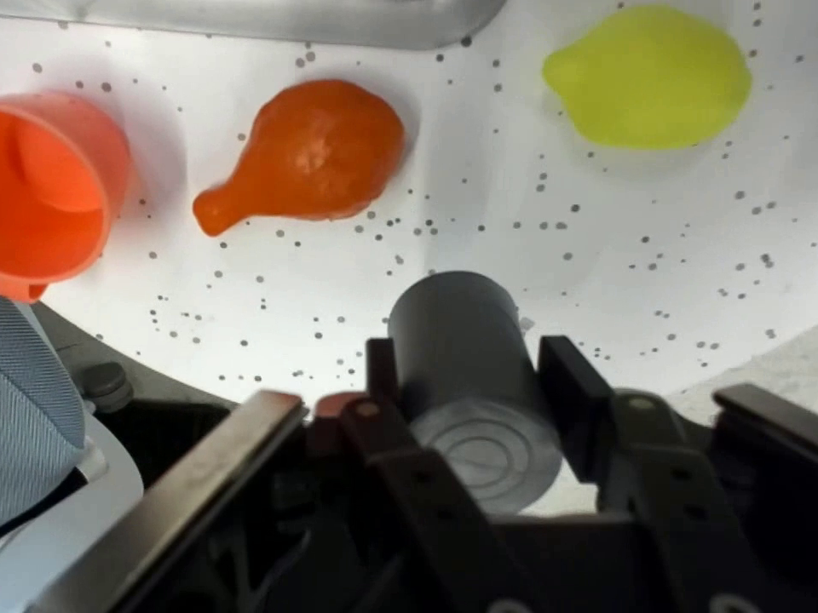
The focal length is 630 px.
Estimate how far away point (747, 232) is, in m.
0.229
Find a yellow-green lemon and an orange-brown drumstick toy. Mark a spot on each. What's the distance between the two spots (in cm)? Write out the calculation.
Yellow-green lemon: pixel (656, 82), depth ≈ 17.2 cm
Orange-brown drumstick toy: pixel (319, 157), depth ≈ 18.9 cm
Gap across the image ≈ 9.5 cm
Depth gap = 18.9 − 17.2 = 1.7 cm
Total distance = √(gap across the image² + depth gap²) = √(9.5² + 1.7²) = 9.7 cm
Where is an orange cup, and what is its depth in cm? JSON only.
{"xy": [19, 183], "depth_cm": 22.0}
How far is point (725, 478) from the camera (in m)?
0.116
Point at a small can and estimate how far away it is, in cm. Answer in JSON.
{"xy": [458, 340], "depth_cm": 16.2}
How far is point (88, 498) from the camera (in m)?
0.462
